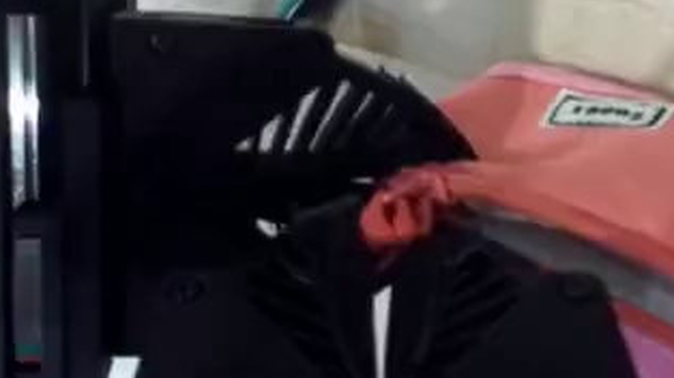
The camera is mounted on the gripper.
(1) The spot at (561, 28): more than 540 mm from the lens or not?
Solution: nope
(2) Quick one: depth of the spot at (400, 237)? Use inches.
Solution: 6.7 in, roughly.
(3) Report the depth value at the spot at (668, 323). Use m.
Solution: It's 0.226 m away.
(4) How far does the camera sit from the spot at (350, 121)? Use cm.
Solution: Looks like 20.1 cm.
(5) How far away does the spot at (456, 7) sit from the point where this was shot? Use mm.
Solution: Looks like 298 mm.
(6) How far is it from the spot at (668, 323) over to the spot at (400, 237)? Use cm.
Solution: Roughly 10.5 cm.
